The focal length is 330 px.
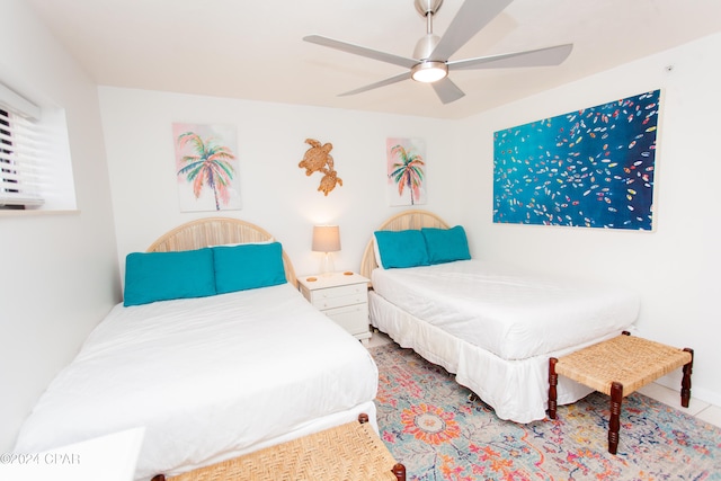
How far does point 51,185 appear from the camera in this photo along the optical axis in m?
1.83

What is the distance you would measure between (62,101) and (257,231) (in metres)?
1.58

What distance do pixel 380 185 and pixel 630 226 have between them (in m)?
2.21

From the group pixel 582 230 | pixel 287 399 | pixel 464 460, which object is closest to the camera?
pixel 287 399

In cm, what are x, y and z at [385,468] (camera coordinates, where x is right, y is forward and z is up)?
(10, 124, -86)

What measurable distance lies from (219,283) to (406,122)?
2.59 m

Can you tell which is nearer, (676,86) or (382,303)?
(676,86)

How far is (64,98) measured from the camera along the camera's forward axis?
6.19 feet

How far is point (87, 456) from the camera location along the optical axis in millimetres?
926

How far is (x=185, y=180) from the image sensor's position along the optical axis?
2.84 m

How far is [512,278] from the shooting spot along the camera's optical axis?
2.82 meters

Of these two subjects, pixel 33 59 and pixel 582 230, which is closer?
pixel 33 59

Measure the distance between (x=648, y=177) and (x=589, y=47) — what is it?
982mm

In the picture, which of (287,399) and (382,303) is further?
(382,303)

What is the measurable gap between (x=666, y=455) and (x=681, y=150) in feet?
6.07

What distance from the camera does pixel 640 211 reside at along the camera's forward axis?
237 cm

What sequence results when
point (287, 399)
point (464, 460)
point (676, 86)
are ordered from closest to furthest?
1. point (287, 399)
2. point (464, 460)
3. point (676, 86)

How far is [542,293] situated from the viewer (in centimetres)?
234

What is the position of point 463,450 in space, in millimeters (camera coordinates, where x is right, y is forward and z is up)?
(557, 1776, -1133)

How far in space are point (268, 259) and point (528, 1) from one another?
7.90 feet

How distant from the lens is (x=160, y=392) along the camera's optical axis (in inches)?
50.3

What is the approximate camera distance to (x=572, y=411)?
205cm

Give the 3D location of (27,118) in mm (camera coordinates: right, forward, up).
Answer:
(-1718, 1695, 628)
